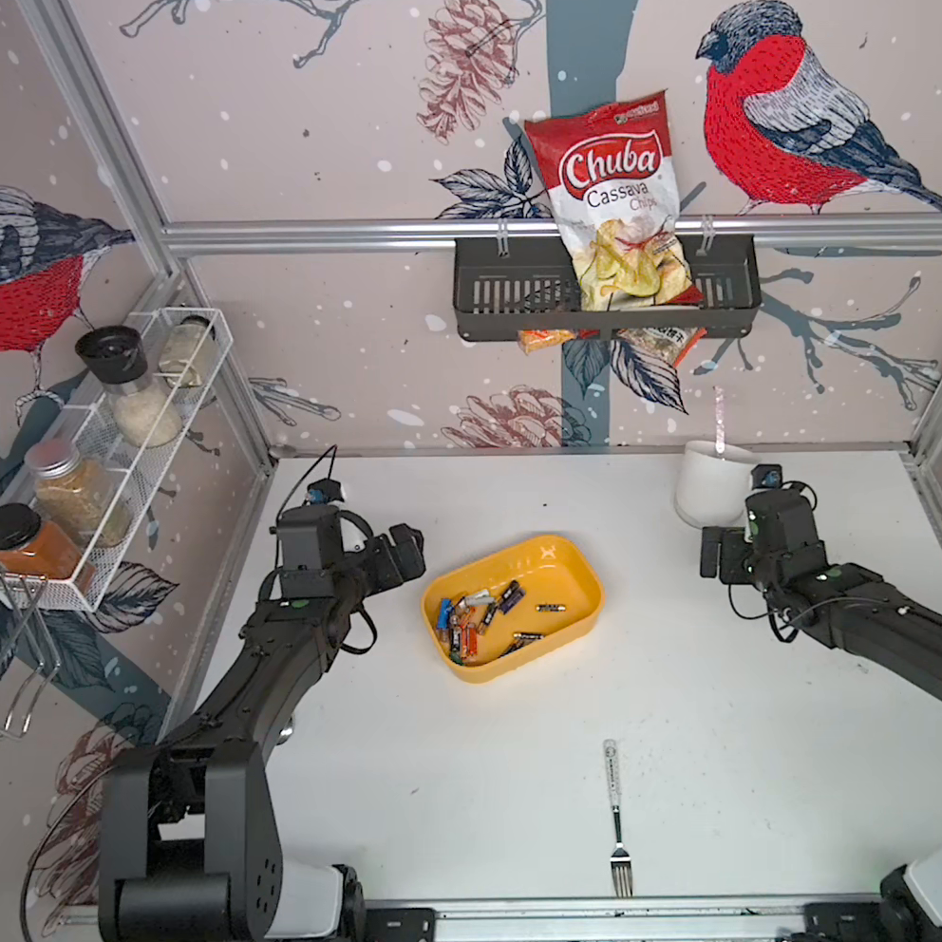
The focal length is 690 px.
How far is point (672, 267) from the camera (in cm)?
90.0
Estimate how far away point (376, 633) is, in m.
0.79
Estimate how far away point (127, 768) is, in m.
0.44
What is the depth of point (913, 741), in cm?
91.0
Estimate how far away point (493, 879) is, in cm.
80.0
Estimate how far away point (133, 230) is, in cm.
91.8
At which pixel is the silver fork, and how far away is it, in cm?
(621, 866), 80.1 cm
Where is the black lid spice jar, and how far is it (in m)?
(146, 414), 0.782 m
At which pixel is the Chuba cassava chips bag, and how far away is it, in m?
(609, 172), 0.833 m
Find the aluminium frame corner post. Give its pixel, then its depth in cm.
(158, 216), 92.1 cm
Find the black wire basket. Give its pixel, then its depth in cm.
(521, 293), 108.4 cm
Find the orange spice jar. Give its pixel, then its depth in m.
(18, 540), 0.598 m
